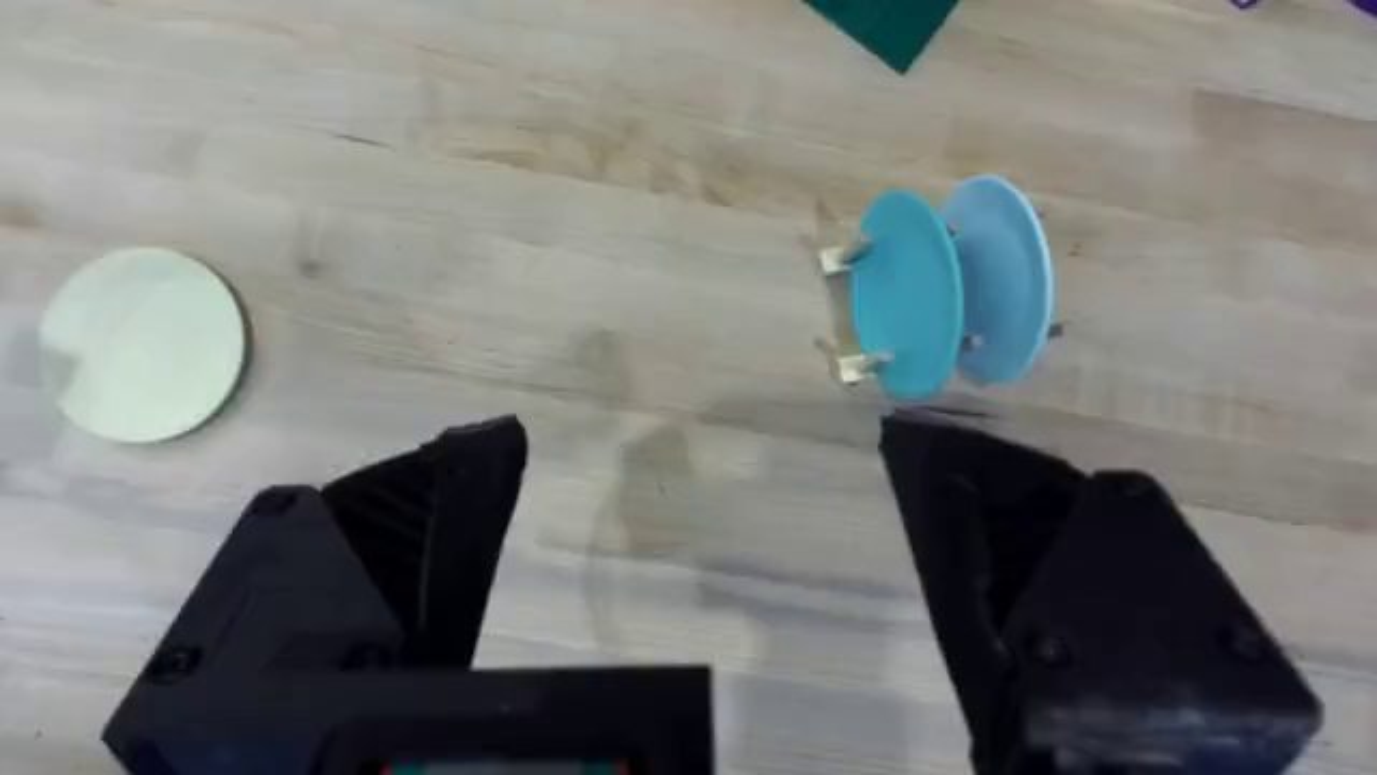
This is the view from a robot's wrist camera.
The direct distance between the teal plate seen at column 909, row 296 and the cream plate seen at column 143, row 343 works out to 44.7 centimetres.
